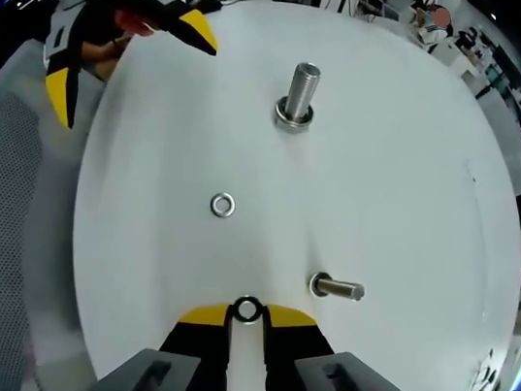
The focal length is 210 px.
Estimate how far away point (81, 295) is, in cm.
14.3
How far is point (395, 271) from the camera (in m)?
0.15
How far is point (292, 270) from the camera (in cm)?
15.0
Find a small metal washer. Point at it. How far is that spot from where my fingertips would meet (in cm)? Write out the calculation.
Where the fingertips would meet: at (244, 310), depth ≈ 12.5 cm
Small metal washer: at (222, 196), depth ≈ 16.3 cm
Ahead = object depth - fingertip depth = 16.3 - 12.5 = 3.8 cm
Right of the fingertips ≈ -1.7 cm
Down from the fingertips ≈ -7.7 cm
Straight-line distance = sqrt(ahead^2 + right^2 + down^2) = sqrt(3.8^2 + (-1.7)^2 + (-7.7)^2) = 8.8 cm
